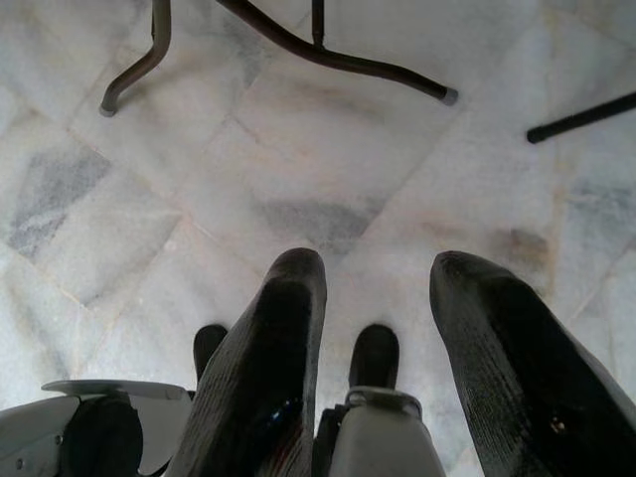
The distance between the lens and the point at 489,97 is 650 mm.
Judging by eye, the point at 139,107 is 755 mm from the camera.
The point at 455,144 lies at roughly 650 mm from the camera.
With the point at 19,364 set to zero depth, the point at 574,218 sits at -126 mm.
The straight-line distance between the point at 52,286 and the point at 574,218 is 910 mm.
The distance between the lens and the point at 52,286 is 745 mm.
